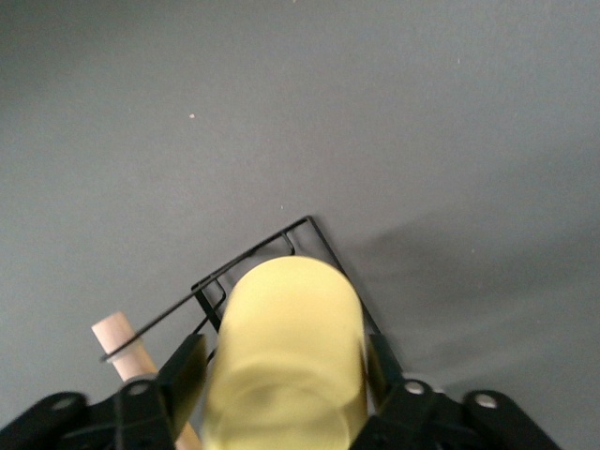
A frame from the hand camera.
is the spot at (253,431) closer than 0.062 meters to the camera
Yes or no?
No

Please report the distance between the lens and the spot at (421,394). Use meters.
0.108

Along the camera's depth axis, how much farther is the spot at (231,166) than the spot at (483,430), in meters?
0.222

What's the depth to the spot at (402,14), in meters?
0.270

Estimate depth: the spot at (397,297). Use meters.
0.306

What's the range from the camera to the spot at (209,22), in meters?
0.298

